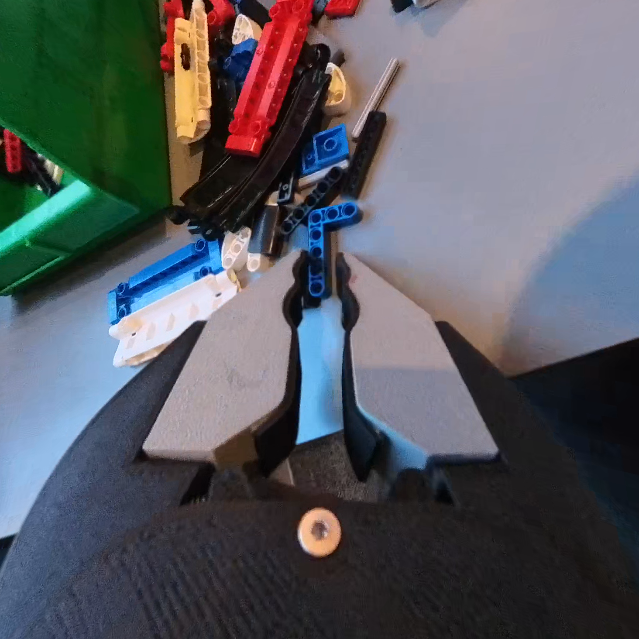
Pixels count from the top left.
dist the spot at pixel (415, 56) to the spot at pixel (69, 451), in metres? 0.19 metres
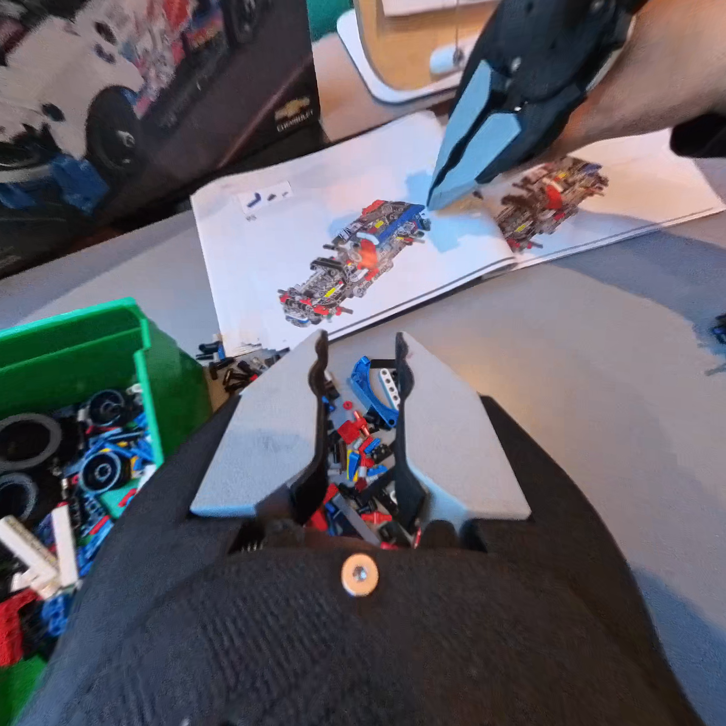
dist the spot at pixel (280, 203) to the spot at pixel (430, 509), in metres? 0.33 metres
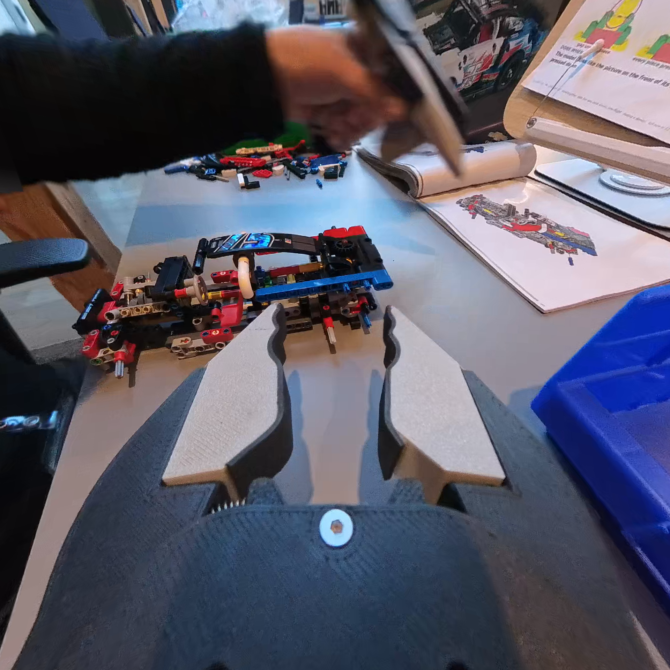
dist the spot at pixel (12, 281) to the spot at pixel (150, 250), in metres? 0.17 metres
